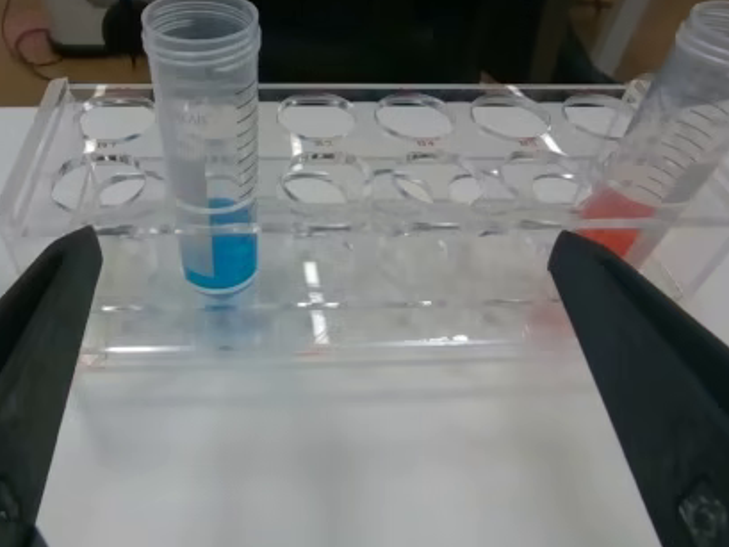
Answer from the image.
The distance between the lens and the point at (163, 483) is 7 in.
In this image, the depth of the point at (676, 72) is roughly 7 in.
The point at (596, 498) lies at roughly 8 in from the camera.
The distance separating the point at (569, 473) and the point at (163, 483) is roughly 5 in.
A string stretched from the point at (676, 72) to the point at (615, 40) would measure 67 in.
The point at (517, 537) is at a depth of 7 in.
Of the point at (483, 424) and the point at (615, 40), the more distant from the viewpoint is the point at (615, 40).
